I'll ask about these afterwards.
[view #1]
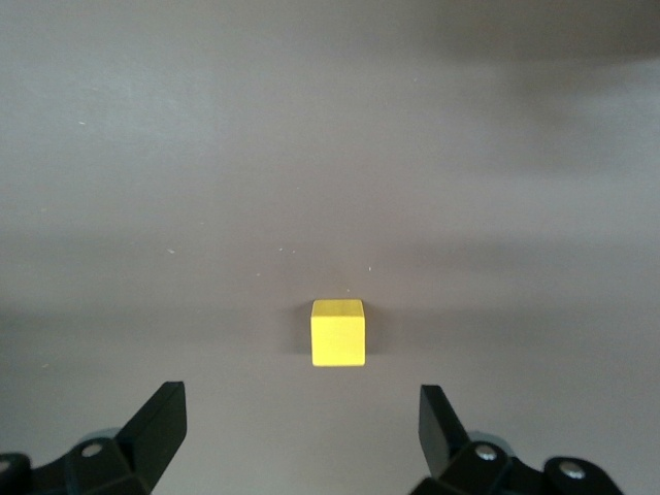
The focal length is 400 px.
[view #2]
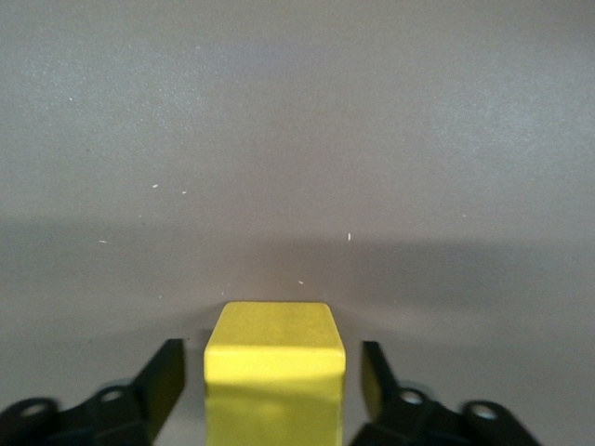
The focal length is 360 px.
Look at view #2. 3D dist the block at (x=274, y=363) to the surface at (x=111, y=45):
0.15 m
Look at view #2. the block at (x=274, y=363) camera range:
0.12 m
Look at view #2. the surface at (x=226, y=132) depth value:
0.16 m
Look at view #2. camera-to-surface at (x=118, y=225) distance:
0.16 m
